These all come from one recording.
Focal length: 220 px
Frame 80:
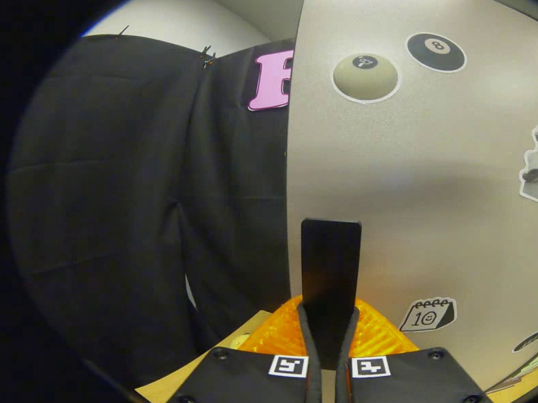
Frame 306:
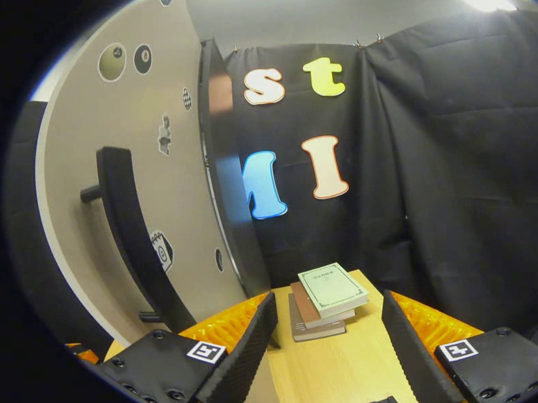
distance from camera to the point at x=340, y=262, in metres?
0.897
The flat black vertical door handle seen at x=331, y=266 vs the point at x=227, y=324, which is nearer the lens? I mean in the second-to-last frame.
flat black vertical door handle seen at x=331, y=266
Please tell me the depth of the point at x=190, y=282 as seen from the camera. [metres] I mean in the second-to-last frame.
0.699
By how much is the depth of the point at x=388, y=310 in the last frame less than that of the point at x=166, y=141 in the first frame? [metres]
0.556
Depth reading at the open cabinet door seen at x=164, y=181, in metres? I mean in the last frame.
0.218
